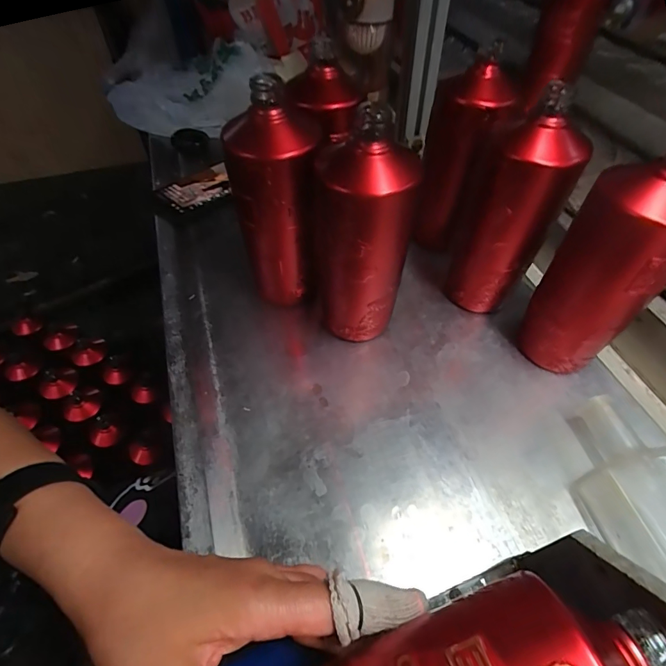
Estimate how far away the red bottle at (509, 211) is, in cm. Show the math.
Opposite edges: (567, 85), (447, 298)
True span ≈ 23.9 cm
Span in the image = √((567 − 447)² + (298 − 85)²) = 244 px
Focal length ≈ 400 px
Distance from the camera = focal length × true span / span in the image = 400 × 23.9 / 244 = 39.2 cm
